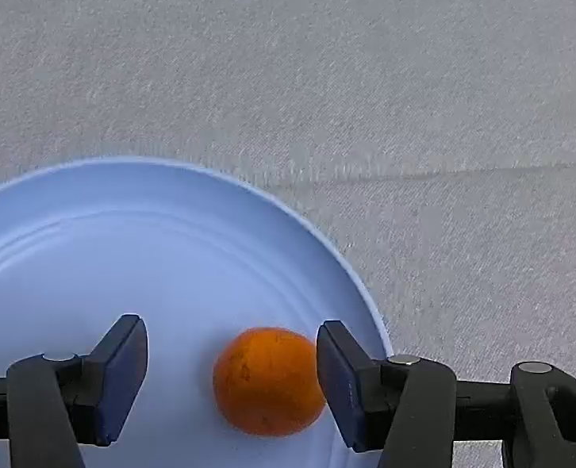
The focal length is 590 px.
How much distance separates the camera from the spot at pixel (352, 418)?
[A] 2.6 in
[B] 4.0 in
B
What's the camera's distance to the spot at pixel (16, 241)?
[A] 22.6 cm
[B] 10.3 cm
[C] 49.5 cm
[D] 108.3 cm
A
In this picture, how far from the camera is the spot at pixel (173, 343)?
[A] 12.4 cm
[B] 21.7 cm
B
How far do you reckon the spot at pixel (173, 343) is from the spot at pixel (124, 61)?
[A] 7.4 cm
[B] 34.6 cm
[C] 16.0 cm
C
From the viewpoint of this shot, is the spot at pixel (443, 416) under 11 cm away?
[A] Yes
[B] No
A
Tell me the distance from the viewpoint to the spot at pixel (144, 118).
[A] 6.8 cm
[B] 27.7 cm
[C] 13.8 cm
B
